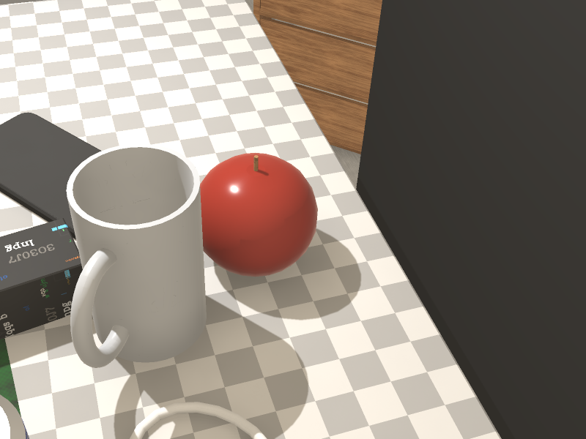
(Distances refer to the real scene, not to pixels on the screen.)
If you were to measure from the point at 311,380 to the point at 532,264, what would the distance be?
0.321 metres

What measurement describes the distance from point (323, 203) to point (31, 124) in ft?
0.760

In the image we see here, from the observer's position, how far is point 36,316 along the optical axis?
0.433 m

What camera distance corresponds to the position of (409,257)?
3.032ft

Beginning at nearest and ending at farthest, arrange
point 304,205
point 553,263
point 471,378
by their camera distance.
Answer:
1. point 304,205
2. point 553,263
3. point 471,378

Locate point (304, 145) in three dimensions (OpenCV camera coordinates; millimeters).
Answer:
(9, -57, 578)

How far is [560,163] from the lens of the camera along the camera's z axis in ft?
1.969

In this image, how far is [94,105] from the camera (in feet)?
1.982

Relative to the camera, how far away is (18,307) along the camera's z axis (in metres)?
0.422

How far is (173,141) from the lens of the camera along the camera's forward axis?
22.62 inches

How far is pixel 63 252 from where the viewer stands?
0.431 m

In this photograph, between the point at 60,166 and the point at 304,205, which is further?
the point at 60,166

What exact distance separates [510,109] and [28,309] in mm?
437

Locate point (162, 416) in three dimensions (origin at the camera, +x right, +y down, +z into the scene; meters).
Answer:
(-0.069, 0.105, 0.396)

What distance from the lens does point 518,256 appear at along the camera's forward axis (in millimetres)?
685

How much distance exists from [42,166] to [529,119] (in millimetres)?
393

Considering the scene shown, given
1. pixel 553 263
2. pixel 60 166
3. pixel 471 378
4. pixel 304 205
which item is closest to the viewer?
pixel 304 205

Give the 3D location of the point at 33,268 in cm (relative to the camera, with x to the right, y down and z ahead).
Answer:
(-14.6, 2.7, 42.0)

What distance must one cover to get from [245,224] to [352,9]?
114.8cm

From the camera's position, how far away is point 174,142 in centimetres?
57.4

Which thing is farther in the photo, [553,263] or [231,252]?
[553,263]

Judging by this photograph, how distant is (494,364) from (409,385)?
37.7 cm

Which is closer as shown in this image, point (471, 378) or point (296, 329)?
point (296, 329)
